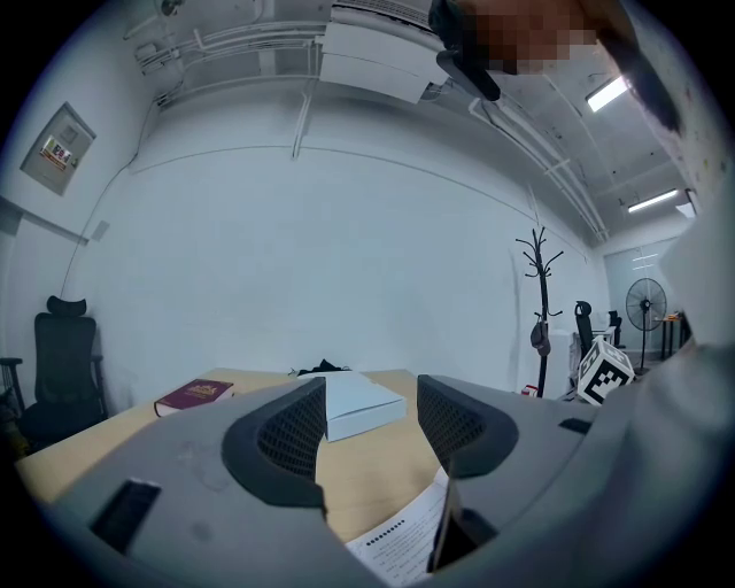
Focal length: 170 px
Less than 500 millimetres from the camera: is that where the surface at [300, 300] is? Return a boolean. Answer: false
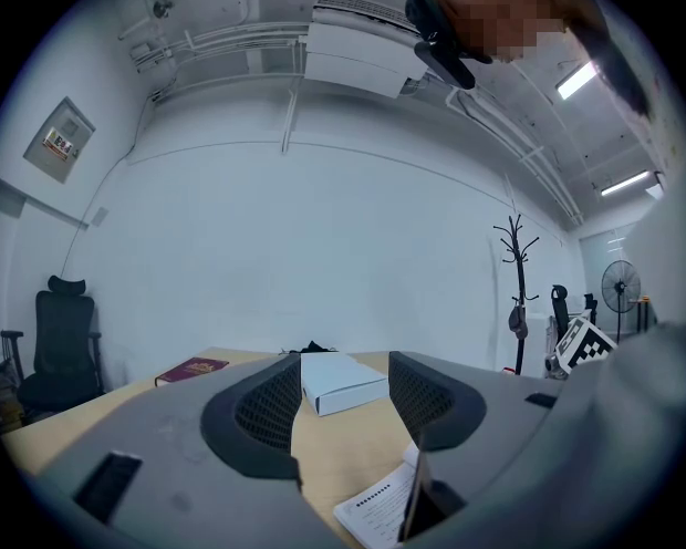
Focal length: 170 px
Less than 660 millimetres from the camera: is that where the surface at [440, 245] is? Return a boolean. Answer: false
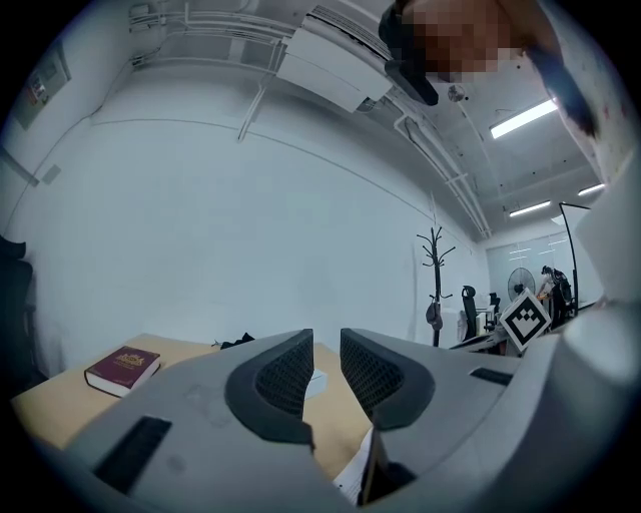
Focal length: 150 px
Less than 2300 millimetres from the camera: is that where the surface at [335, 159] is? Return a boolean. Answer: true
